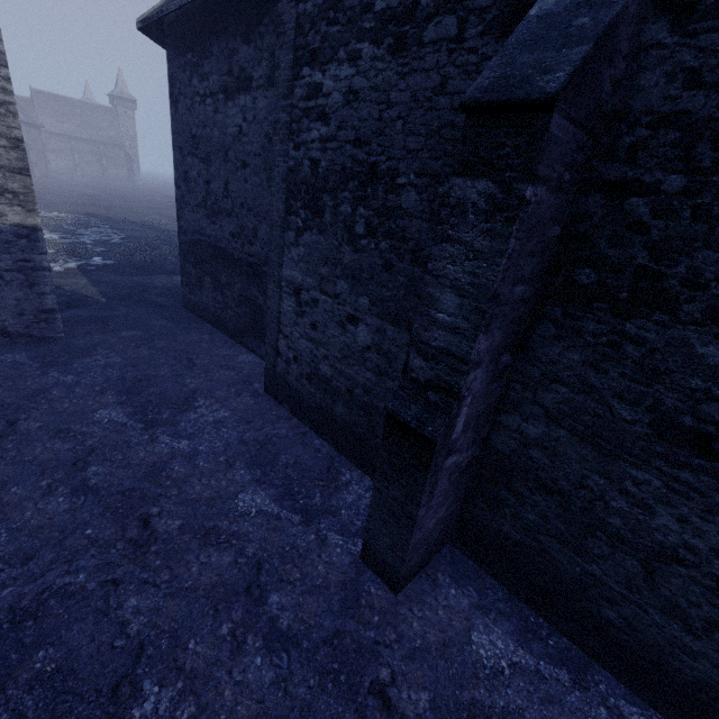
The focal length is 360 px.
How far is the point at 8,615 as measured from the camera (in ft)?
11.2

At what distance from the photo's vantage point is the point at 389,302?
477 centimetres

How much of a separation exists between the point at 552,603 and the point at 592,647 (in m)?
0.49

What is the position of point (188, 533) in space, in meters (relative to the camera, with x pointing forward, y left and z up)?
(4.46, 2.13, -2.16)

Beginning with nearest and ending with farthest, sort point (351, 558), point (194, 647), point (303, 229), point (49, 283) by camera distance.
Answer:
point (194, 647), point (351, 558), point (303, 229), point (49, 283)

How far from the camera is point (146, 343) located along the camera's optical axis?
356 inches

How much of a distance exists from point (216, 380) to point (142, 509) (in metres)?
3.55

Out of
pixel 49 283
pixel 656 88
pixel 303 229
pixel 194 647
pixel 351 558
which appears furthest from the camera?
pixel 49 283

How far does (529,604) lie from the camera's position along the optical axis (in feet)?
13.7

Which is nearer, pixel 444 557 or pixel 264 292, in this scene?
pixel 444 557

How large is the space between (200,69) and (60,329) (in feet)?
22.6

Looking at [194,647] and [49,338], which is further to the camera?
[49,338]

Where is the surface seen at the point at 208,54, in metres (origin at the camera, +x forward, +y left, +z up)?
(7.77, 3.27, 6.59)

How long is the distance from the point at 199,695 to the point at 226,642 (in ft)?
1.40

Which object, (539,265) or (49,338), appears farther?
(49,338)

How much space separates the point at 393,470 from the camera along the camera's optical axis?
12.0 feet

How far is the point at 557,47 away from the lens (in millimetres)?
2377

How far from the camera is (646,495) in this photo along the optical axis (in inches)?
124

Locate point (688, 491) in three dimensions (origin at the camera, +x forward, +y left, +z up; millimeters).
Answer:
(2938, -2685, -1079)

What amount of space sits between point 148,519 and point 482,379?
441 centimetres

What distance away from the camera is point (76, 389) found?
687cm

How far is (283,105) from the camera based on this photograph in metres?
5.46

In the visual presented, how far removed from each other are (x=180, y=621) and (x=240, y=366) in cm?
568
